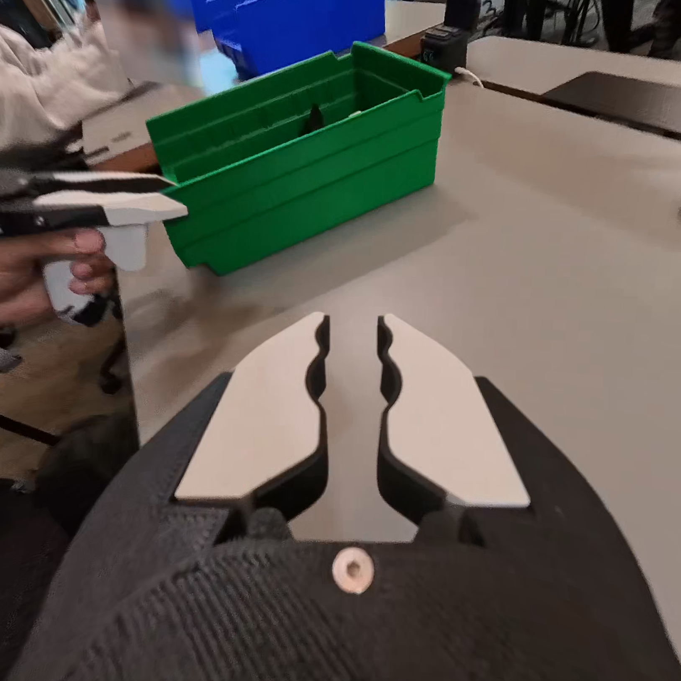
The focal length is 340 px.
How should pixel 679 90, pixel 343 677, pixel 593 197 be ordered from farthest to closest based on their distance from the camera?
pixel 679 90
pixel 593 197
pixel 343 677

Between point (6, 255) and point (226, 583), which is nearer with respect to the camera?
point (226, 583)

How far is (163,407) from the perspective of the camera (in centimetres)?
27.7

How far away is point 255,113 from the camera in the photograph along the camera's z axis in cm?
42.0

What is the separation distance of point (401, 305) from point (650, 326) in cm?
17.6

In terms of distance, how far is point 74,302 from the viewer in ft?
0.97

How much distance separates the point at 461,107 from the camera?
0.48m

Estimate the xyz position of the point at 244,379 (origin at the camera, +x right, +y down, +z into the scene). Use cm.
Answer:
(-2.6, 1.1, 9.4)

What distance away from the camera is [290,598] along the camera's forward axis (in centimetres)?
4.8

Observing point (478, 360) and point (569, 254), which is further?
point (569, 254)

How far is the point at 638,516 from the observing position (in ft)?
0.55

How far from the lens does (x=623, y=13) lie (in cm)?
159.4

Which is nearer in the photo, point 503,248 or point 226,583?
point 226,583

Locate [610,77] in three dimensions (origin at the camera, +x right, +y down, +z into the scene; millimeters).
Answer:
(369, -359, 439)

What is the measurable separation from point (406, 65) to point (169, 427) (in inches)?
16.30

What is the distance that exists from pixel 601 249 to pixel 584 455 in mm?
184

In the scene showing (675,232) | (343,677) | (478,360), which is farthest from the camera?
(675,232)

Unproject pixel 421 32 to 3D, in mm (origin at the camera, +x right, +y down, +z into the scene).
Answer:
(149, -564, 603)

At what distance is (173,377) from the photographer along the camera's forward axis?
0.29 meters

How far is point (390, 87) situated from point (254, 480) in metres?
0.45

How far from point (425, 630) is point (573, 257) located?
1.035ft

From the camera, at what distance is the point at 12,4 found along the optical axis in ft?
9.98

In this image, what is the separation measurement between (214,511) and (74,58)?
3.240 ft
